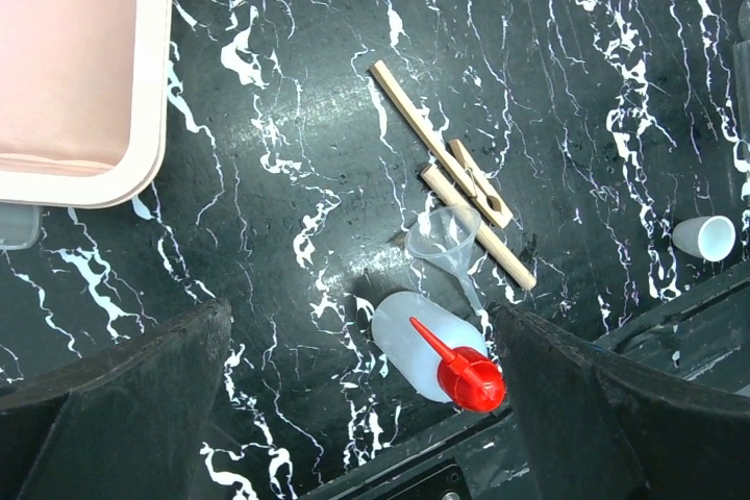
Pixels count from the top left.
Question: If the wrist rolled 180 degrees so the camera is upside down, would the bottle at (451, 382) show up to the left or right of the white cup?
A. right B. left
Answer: A

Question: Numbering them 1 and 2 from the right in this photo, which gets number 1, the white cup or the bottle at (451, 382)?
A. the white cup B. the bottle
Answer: A

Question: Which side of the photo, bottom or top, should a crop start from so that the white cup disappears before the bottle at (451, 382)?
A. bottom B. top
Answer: B

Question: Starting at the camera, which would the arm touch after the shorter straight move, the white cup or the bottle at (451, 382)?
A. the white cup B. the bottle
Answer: B

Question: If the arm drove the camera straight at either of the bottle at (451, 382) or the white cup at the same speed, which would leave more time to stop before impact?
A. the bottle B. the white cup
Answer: B

